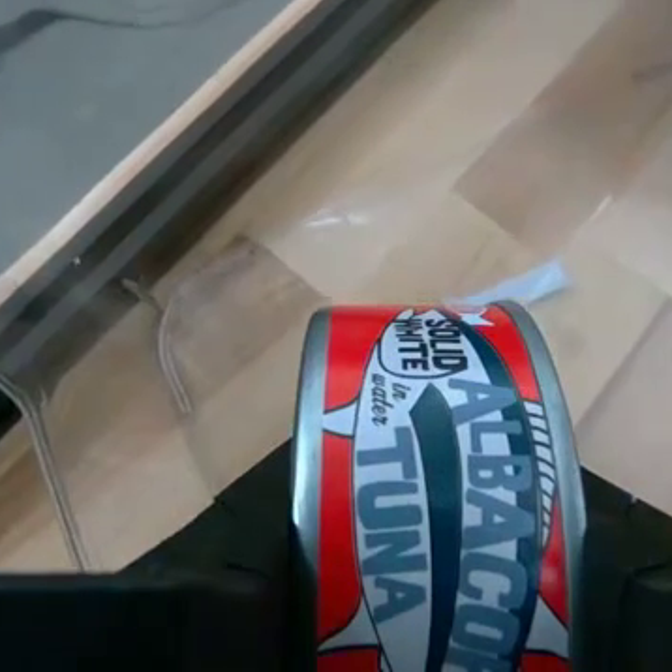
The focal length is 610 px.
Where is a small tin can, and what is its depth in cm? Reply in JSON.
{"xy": [442, 502], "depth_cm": 6.9}
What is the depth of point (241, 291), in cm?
18.8
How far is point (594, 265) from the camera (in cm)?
18.5
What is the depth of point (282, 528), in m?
0.07
